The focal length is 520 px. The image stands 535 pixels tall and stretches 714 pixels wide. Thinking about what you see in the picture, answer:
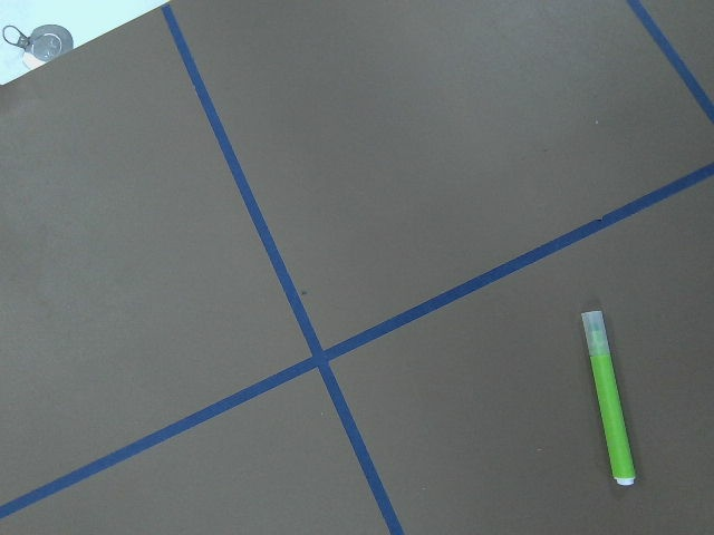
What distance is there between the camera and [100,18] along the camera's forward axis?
0.668 metres

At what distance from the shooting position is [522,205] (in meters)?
0.455

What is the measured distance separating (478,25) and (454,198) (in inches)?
6.91

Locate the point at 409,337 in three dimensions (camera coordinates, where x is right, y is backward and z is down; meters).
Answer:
(0.045, -0.444, 0.058)

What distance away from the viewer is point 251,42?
517 mm

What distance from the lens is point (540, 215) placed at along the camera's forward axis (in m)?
0.452

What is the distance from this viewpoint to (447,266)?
0.452 meters

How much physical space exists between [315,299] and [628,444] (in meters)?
0.277

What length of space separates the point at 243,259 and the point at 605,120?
0.348 m

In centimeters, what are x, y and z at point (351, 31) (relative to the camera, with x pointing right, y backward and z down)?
(-0.5, -50.7, -23.3)

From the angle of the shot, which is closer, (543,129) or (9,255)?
(543,129)

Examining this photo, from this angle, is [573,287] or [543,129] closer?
[573,287]

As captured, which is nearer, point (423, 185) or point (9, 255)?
point (423, 185)

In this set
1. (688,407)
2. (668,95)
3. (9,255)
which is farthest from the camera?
(9,255)

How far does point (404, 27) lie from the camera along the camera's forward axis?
502mm

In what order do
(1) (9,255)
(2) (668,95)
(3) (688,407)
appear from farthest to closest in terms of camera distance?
(1) (9,255), (2) (668,95), (3) (688,407)

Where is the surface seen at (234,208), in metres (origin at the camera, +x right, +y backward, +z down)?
(-0.114, -0.485, -0.057)

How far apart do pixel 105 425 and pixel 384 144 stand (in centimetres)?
35.6

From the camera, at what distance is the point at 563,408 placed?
41.9 centimetres

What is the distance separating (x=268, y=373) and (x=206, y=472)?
96 millimetres

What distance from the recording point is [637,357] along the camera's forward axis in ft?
1.380

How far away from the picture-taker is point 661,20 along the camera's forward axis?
47.4 centimetres

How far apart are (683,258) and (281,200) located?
35.1cm
